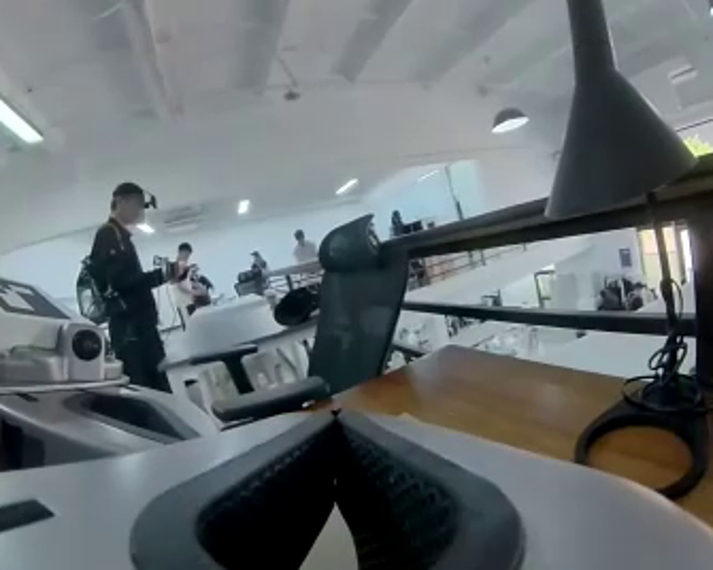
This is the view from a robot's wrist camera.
Operator: I want the one farther from the camera, pixel (405, 62) or pixel (516, 366). Answer in a sentence.
Robot: Pixel (405, 62) is further away.
Operator: camera to pixel (98, 47) longer than camera to pixel (520, 194)?
Robot: No.
Operator: How far back from the lens is pixel (441, 188), in m? Tell me briefly.
Robot: Around 4.91m.
Operator: Give me the range from the camera to pixel (396, 94). (Unit: m) Answer in a sentence.
Robot: I'd say 4.29m.
Operator: From the camera's point of view, is pixel (490, 200) more than 8m away?
Robot: No.
Operator: Determine the distance from pixel (520, 194) to pixel (396, 94). (Unit: m) Tell me briefly.
Robot: Just about 2.57m.
